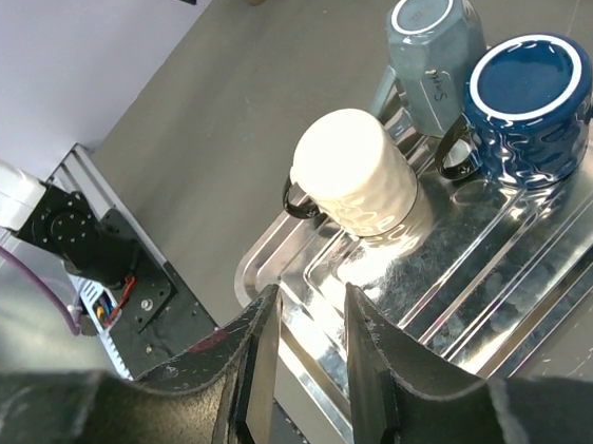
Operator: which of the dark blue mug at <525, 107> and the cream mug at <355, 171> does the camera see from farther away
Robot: the cream mug
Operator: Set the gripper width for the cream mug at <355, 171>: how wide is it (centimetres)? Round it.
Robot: Approximately 12 centimetres.
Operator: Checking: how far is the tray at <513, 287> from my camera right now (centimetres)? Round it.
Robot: The camera is 32 centimetres from the tray at <513, 287>.
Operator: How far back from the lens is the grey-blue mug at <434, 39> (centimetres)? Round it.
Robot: Around 30 centimetres.
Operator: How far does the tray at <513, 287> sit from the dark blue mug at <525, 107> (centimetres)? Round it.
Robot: It's about 13 centimetres.
